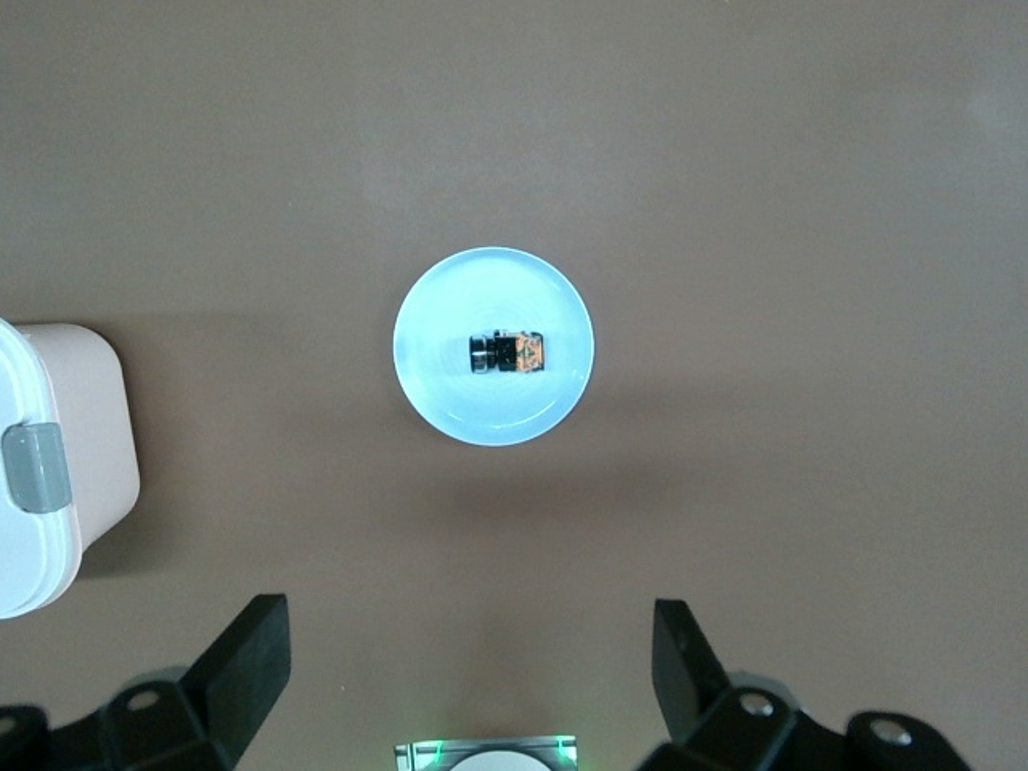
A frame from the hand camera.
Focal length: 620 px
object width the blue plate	185 millimeters
